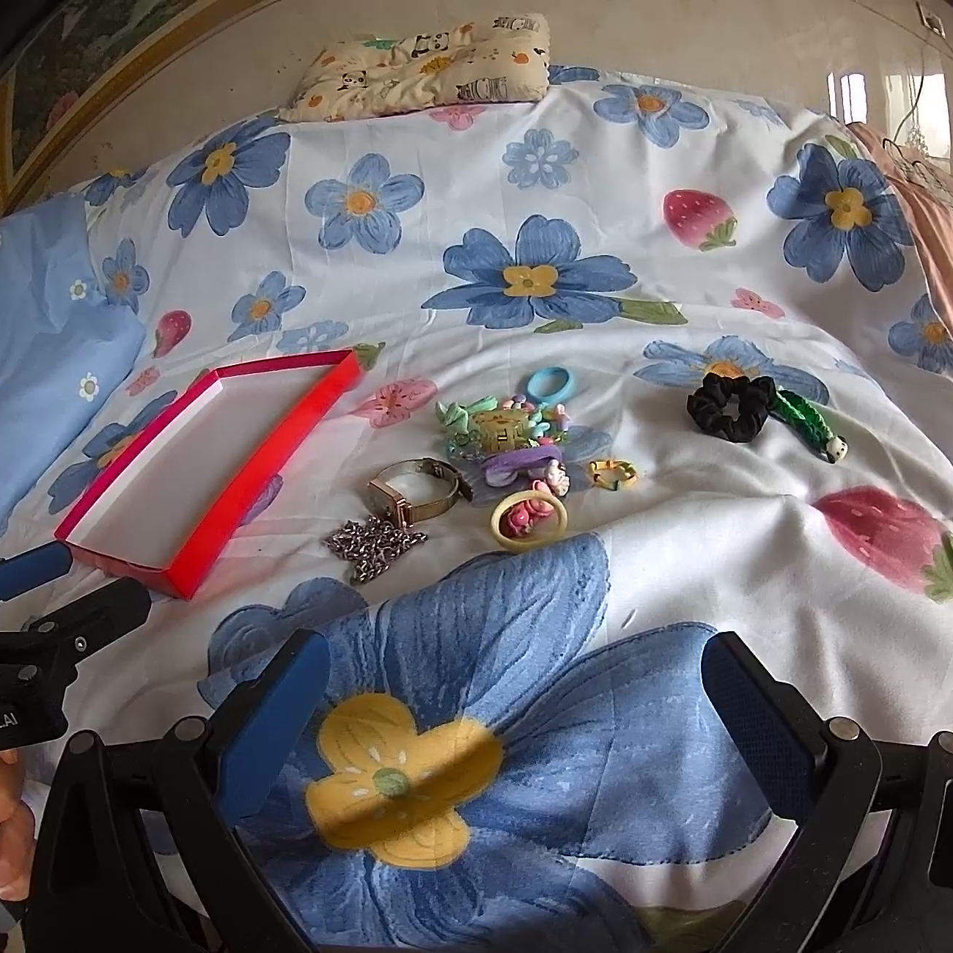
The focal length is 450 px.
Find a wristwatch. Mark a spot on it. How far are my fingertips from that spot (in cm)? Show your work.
Where the fingertips would meet: at (514, 626), depth ≈ 12.9 cm
Wristwatch: at (386, 501), depth ≈ 26.5 cm
Forward = object depth - fingertip depth = 26.5 - 12.9 = 13.6 cm
Right of the fingertips ≈ -7.6 cm
Down from the fingertips ≈ -3.7 cm
Distance = √(forward² + right² + down²) = √(13.6² + (-7.6)² + (-3.7)²) = 16.0 cm
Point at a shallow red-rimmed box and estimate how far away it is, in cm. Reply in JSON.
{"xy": [171, 501], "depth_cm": 30.4}
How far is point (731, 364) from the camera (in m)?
0.370
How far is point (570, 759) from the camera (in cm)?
13.8
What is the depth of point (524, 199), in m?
0.555
